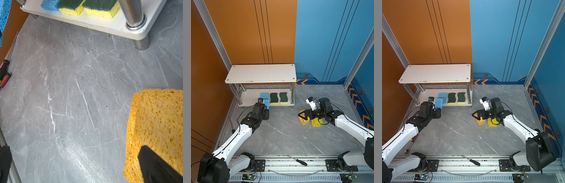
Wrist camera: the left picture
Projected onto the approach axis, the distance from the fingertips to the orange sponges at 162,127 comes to 4.2cm.
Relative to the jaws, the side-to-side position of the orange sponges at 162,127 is 9.8cm to the right.
